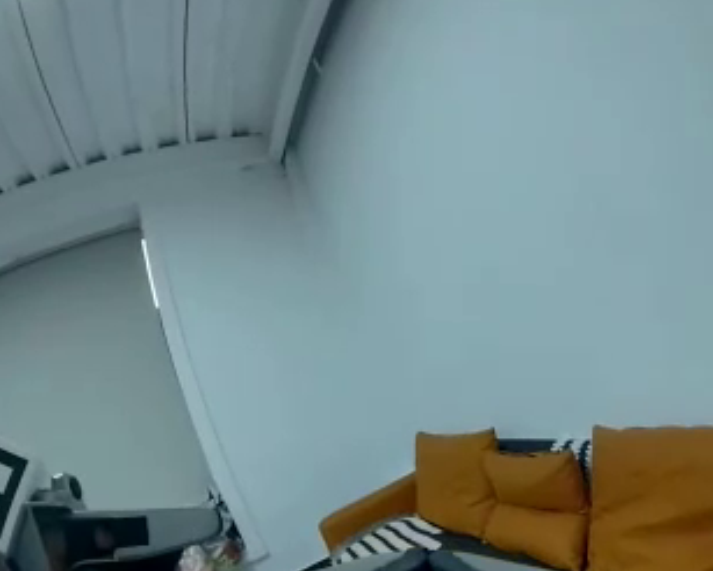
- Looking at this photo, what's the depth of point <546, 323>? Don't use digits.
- Eighty-nine centimetres.
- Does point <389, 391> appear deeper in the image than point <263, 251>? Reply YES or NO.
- NO.
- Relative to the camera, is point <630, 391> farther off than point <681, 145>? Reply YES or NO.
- YES.
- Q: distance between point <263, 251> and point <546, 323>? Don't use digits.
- One hundred ninety-three centimetres.
